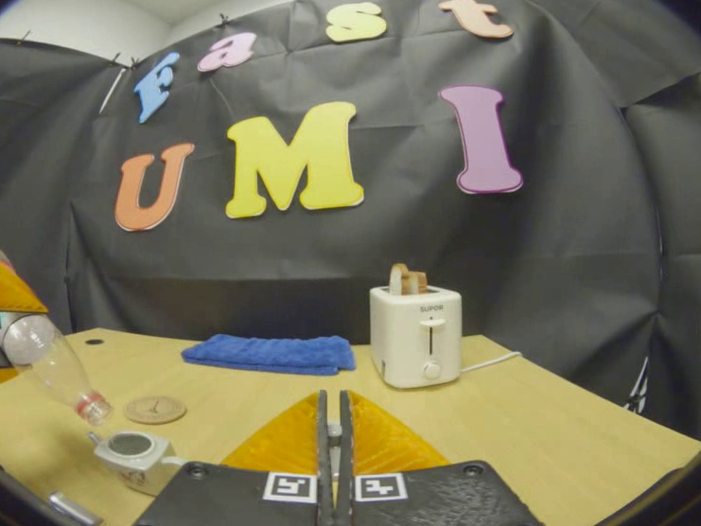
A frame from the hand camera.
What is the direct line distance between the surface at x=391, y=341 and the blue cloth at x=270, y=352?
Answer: 29.6 cm
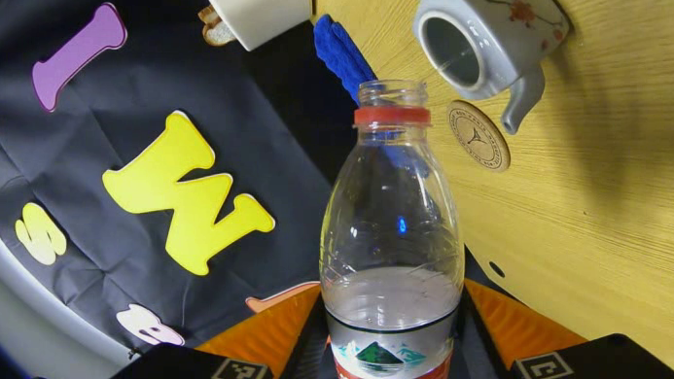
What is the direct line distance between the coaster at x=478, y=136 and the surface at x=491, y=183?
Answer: 10.1 cm
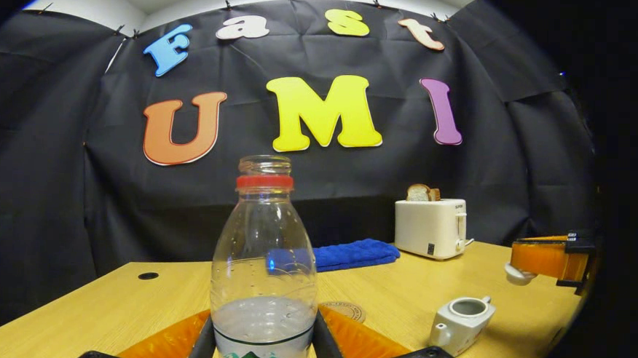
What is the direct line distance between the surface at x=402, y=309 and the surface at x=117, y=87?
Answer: 112.4 cm
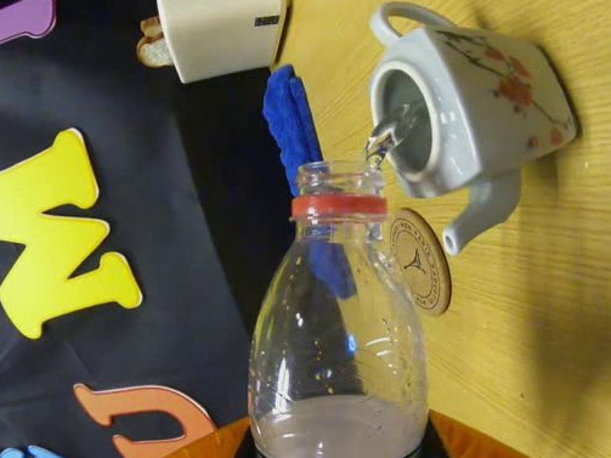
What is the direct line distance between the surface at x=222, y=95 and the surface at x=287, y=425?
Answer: 58.6 cm
